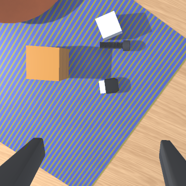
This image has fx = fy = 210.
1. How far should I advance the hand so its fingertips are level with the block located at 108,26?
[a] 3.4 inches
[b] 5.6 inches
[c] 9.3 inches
c
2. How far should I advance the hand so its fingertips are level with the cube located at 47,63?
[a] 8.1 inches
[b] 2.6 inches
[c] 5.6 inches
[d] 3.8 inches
a
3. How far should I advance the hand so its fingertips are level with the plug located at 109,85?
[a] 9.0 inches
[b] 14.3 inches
a
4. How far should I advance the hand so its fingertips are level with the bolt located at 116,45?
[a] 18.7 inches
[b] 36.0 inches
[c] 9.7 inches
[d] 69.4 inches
c
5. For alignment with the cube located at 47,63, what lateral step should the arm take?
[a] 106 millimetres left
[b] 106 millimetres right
a
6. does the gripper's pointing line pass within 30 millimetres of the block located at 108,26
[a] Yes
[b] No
b
